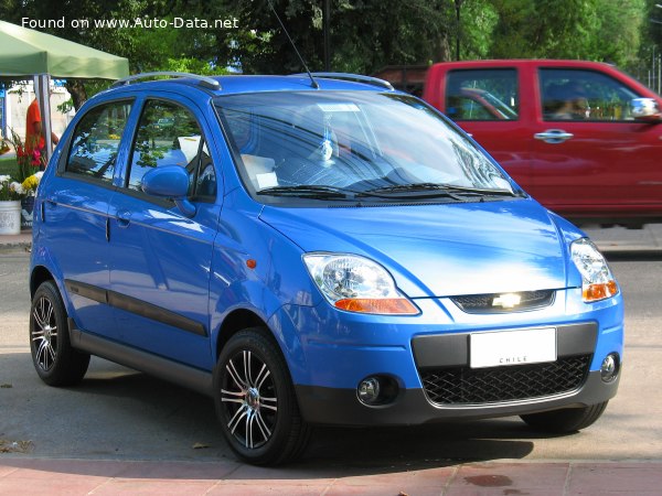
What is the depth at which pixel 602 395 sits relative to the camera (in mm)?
5516

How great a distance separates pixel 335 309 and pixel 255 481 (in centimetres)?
78

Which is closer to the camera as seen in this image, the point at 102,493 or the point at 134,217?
the point at 102,493

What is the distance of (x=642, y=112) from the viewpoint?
12039 mm

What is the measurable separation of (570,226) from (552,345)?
0.79 metres

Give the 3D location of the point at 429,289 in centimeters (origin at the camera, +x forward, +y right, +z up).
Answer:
(512, 38, -16)

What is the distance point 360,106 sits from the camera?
6.55 m

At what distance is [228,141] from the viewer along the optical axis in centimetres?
604

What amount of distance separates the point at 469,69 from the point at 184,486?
26.3 feet

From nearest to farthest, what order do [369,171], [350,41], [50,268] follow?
[369,171] → [50,268] → [350,41]

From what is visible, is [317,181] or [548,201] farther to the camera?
[548,201]

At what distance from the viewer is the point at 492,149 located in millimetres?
12312

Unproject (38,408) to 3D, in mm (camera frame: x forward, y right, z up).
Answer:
(6945, -1530, -838)

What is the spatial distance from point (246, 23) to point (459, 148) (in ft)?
57.5

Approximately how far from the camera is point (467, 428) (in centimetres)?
618

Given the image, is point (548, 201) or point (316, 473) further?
point (548, 201)

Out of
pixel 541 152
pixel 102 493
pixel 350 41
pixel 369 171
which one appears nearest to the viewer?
pixel 102 493

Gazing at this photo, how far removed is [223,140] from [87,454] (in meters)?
1.54

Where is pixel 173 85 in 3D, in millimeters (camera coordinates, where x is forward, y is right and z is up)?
(6645, -786, 813)

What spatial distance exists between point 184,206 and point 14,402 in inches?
70.8

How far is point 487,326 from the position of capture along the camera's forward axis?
5105 millimetres

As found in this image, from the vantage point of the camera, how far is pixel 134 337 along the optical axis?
6.53m

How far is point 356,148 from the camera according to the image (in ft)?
20.4
